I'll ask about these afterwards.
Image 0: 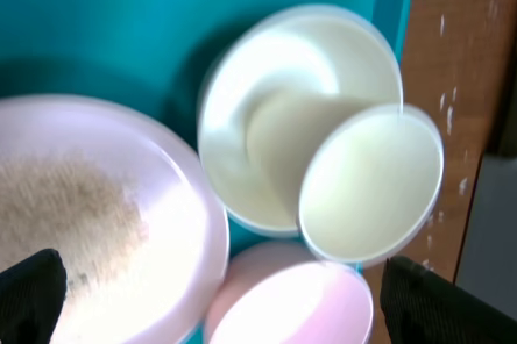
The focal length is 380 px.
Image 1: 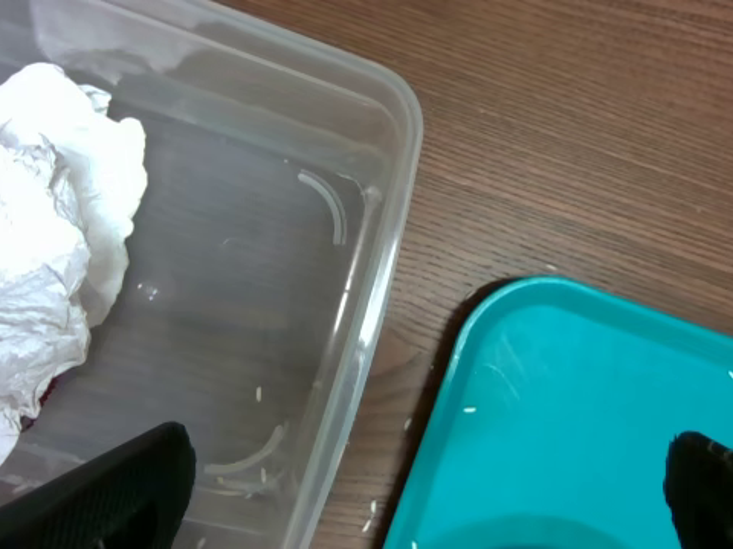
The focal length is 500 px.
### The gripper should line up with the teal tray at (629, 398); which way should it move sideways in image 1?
right

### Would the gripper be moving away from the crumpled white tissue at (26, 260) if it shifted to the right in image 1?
yes

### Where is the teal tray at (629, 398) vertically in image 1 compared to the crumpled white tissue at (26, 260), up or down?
down

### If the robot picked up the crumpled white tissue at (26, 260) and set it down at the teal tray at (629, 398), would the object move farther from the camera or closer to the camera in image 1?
farther

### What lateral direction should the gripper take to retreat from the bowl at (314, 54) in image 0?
left

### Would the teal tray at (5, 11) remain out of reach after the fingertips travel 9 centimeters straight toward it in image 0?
yes

